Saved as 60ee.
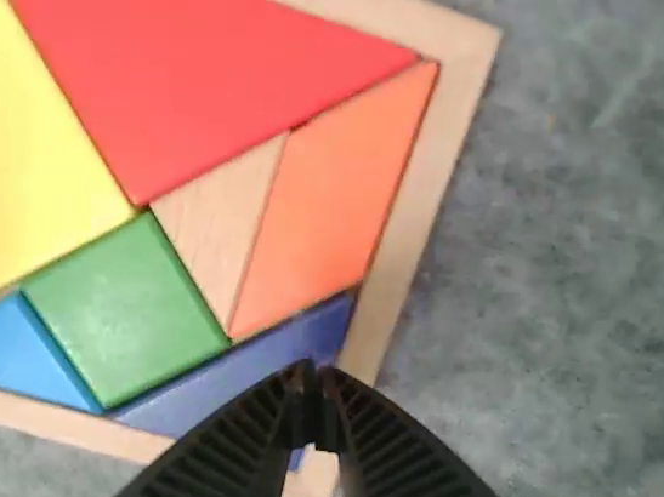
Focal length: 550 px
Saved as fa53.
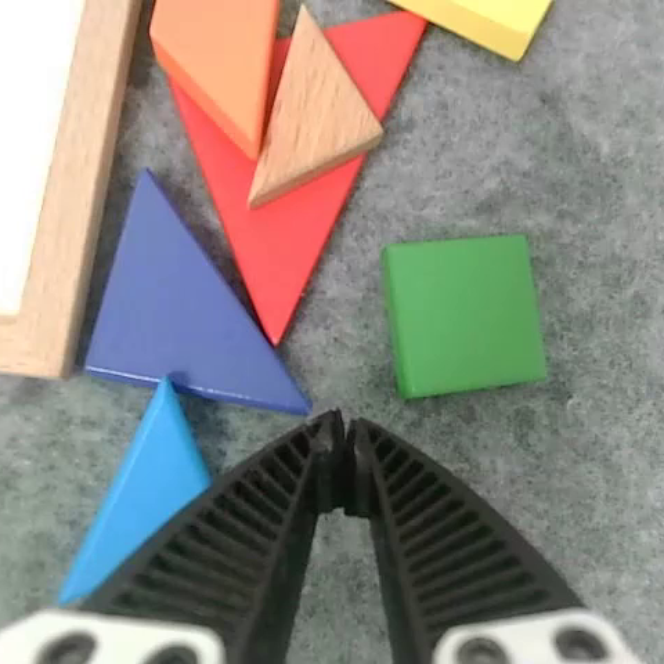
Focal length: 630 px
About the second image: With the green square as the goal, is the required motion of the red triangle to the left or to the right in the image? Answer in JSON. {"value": "right"}
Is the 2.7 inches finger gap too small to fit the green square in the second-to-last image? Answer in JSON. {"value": false}
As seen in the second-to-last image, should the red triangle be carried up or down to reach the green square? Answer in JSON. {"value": "down"}
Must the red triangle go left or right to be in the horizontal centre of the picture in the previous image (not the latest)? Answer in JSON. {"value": "right"}
